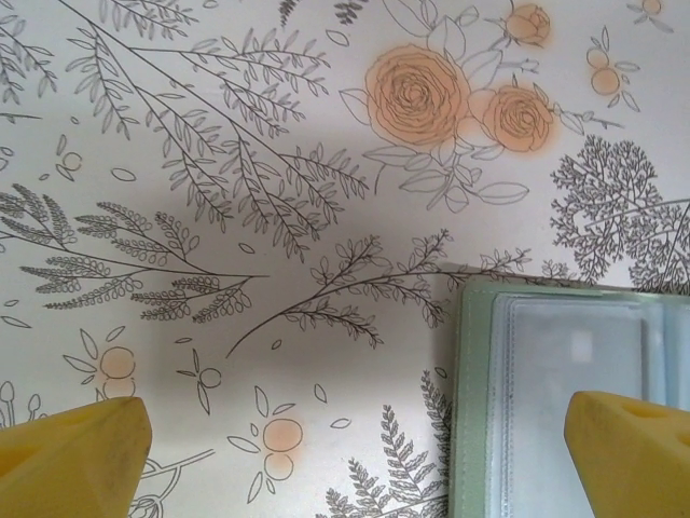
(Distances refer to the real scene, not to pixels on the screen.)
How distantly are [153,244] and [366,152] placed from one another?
7.9cm

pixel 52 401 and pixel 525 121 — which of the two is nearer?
pixel 52 401

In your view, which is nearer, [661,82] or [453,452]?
[453,452]

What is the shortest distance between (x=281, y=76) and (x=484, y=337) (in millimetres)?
117

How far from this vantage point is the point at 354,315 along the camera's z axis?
0.478 ft

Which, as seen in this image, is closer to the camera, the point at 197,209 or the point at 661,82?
the point at 197,209

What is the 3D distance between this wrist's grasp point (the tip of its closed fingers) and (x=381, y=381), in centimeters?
5.3

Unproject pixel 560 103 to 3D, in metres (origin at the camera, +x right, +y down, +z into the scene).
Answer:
(0.084, -0.062, 0.165)

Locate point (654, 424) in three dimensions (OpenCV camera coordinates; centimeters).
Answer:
(5.3, 2.9, 7.2)

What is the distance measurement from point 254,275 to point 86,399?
0.065 meters

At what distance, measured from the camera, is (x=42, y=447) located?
0.226ft

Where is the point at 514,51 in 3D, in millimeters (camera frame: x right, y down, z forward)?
(65, -82, 164)

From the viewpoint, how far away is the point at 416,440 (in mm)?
145

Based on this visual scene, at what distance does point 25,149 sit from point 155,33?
5.8 cm

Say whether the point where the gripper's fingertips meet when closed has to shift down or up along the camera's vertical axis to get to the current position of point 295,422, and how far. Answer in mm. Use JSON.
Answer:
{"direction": "down", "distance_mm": 20}

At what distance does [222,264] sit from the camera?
14.1 cm

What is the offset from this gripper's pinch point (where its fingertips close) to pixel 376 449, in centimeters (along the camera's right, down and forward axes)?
(0.8, 3.0, 4.9)

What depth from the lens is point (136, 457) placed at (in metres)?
0.090

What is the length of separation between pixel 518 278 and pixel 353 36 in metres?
0.109

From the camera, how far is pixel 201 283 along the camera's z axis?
140 mm

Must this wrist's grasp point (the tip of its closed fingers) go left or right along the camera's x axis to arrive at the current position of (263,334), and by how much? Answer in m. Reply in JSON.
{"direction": "left", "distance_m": 0.030}

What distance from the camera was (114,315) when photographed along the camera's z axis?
13.5 cm

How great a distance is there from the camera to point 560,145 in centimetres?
16.3

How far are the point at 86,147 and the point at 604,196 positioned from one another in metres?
0.190

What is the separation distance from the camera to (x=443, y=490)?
0.144m
